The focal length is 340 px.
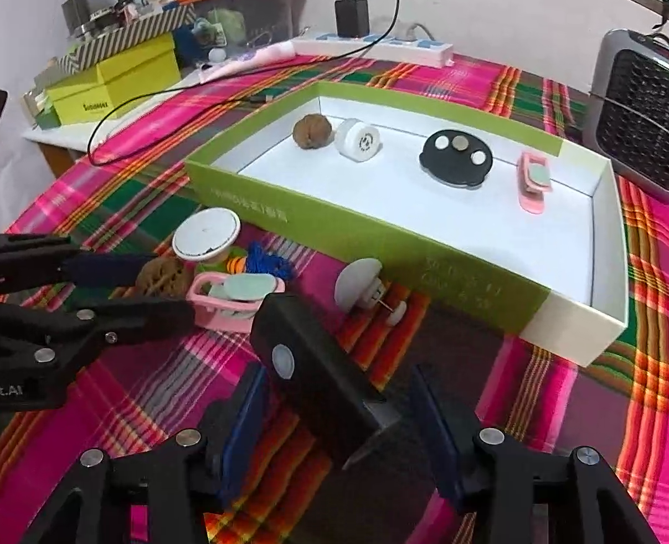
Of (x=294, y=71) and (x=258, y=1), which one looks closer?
(x=294, y=71)

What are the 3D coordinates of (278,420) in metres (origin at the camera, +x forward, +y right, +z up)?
(0.121, -0.021, -0.057)

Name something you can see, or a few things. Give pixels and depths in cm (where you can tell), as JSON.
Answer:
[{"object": "grey fan heater", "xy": [654, 119]}, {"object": "green-and-white box", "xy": [610, 302], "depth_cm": 11.6}, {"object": "black block", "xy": [322, 385], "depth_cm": 9.7}]

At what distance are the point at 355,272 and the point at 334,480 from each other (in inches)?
3.19

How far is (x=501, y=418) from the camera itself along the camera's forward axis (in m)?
0.113

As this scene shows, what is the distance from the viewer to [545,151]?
195 millimetres

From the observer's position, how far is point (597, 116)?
0.197 meters

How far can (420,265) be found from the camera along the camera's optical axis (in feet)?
0.451

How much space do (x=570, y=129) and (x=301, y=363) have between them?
1.135ft

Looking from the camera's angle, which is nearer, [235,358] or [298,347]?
[298,347]

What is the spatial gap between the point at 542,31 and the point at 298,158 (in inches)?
19.67

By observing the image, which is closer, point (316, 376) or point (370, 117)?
point (316, 376)

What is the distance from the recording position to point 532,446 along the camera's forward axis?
0.103m

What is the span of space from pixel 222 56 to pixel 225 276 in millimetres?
570

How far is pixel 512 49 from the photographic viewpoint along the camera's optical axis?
0.428 m

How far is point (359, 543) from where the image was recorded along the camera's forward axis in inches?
3.48

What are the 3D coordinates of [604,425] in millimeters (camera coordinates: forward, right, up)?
(101, 116, -64)

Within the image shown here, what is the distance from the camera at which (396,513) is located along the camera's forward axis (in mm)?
95
